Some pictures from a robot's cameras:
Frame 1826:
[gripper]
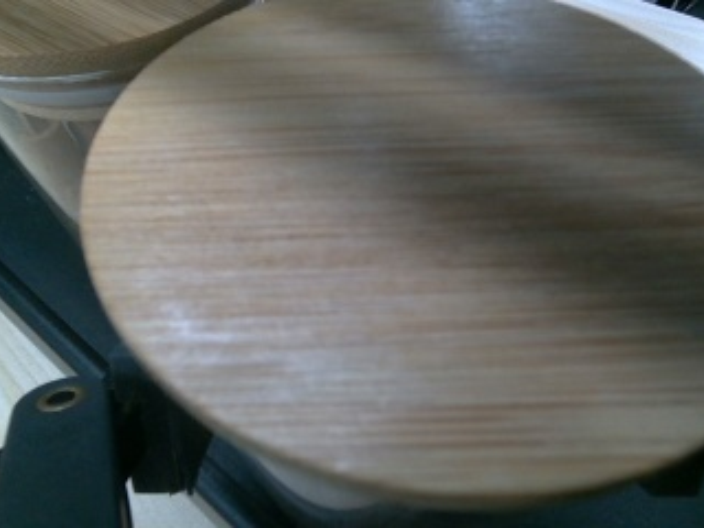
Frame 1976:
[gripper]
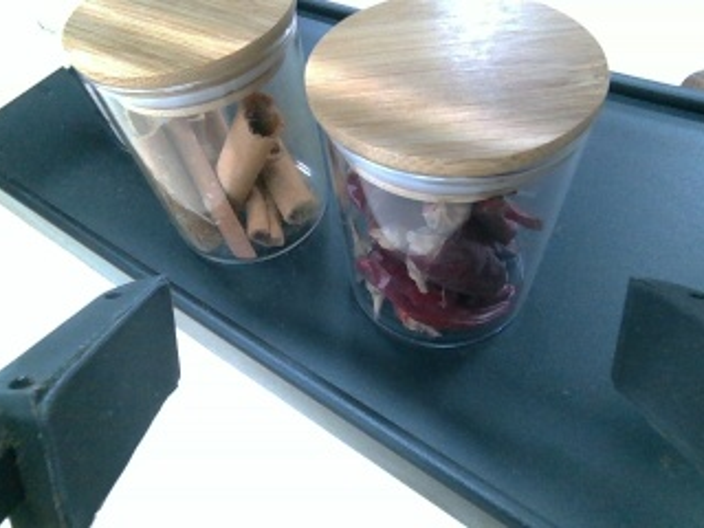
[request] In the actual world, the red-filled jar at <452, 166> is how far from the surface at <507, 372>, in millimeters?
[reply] 87 millimetres
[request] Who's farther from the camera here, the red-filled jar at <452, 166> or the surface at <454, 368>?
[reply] the surface at <454, 368>
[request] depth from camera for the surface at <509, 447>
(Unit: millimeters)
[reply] 141 millimetres
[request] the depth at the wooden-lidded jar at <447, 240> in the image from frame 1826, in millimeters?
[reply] 61 millimetres
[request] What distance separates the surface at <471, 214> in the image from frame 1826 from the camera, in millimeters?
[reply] 63 millimetres
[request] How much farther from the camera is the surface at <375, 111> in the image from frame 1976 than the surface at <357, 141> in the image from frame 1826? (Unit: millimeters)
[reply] 35 millimetres
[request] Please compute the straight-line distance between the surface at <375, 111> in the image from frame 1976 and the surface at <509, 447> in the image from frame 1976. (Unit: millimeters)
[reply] 104 millimetres
